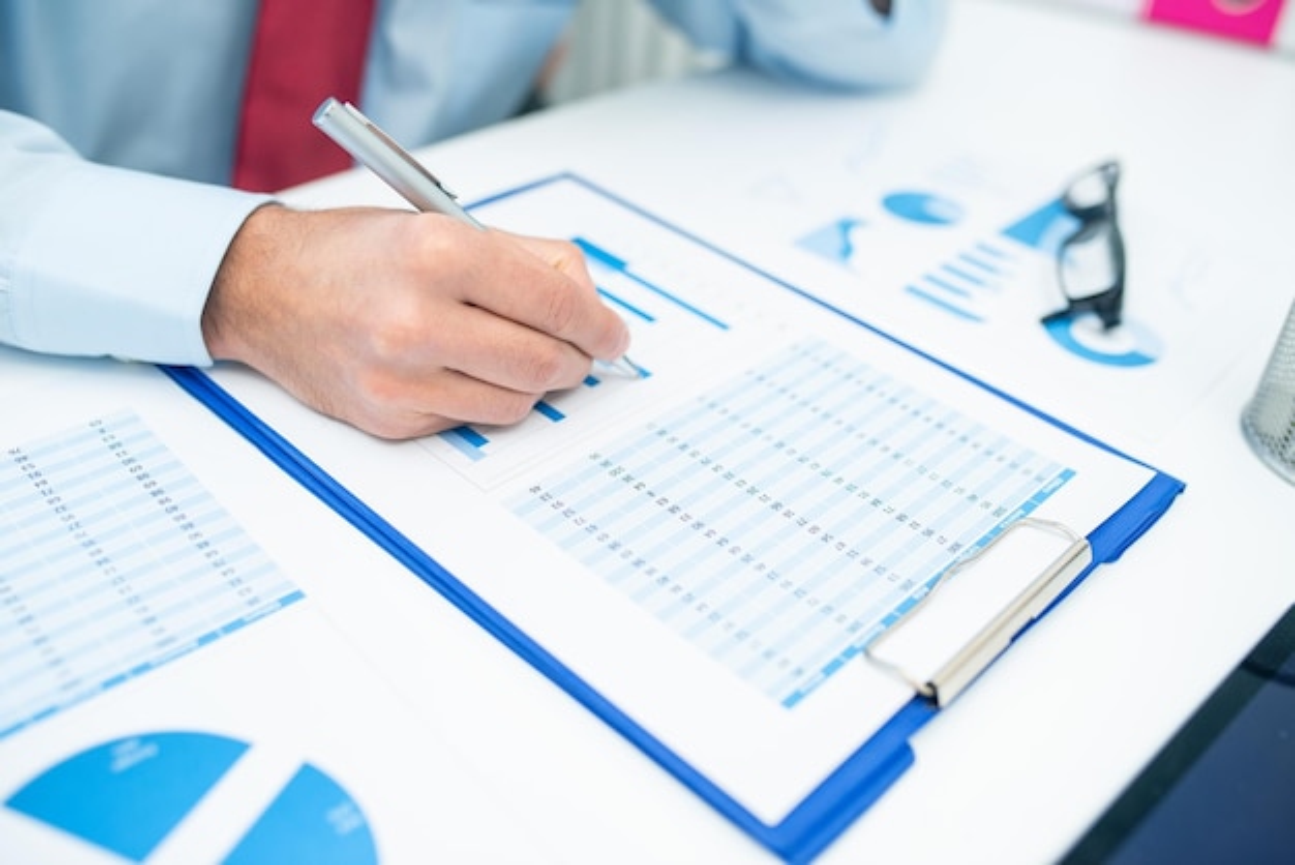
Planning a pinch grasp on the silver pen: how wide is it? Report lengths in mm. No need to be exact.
12mm
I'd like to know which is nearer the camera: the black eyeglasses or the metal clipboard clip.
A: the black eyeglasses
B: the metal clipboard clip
B: the metal clipboard clip
